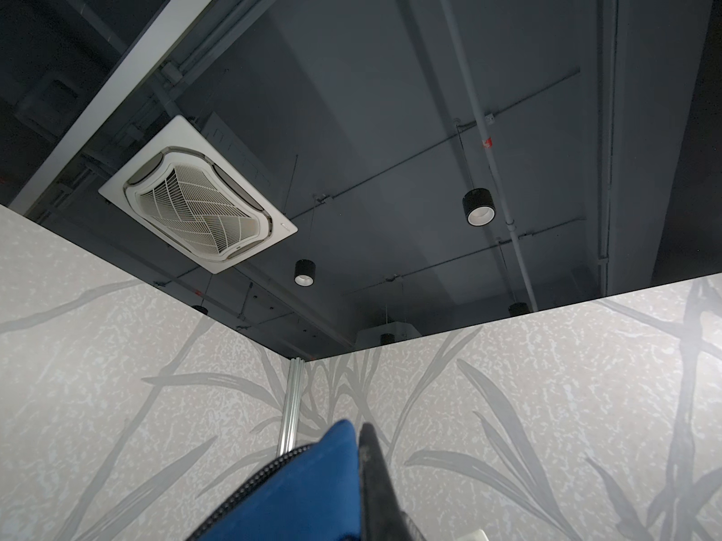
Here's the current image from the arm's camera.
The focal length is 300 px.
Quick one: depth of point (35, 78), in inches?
72.3 in.
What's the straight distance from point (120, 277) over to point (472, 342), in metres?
0.738 m.
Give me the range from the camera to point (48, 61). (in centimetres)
192.8 cm.
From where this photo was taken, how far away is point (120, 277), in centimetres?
57.1 cm.
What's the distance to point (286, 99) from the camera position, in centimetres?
229.6 cm.
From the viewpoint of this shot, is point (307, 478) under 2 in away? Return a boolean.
False
